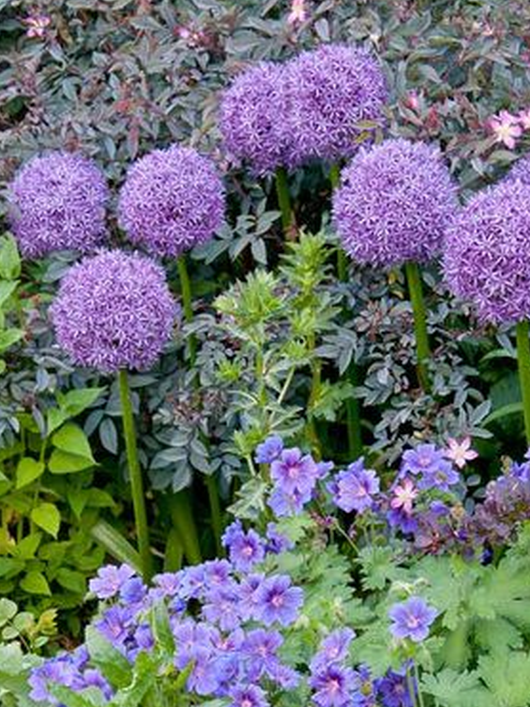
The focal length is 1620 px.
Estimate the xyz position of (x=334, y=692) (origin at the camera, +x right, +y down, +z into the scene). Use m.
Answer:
(0.09, 0.46, 2.17)

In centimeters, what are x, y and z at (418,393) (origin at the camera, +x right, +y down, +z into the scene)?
(30, 8, 317)

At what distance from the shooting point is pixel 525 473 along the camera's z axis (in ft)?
7.87

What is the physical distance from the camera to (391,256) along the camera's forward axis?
9.58 ft

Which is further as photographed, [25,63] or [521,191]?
[25,63]

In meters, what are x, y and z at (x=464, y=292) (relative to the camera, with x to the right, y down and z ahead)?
(0.33, -0.10, 2.70)

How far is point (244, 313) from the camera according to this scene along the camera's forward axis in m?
2.73

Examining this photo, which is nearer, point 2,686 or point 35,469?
point 2,686

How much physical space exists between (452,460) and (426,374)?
31 cm

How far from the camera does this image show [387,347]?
10.5 ft

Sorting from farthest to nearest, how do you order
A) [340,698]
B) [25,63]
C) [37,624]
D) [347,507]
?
[25,63]
[37,624]
[347,507]
[340,698]

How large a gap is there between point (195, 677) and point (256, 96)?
1.31m

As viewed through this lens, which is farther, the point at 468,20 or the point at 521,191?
the point at 468,20

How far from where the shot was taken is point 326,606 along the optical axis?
229cm

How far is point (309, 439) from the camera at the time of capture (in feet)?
10.3

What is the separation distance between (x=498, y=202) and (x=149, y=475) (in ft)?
3.57

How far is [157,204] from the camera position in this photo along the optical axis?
309 cm

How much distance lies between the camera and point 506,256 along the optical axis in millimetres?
2635

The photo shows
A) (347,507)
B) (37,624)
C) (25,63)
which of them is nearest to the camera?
(347,507)

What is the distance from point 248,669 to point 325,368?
1.15m

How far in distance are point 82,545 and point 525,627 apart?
1.19 metres

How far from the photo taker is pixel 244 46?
11.6 ft

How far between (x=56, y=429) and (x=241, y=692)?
1161 mm
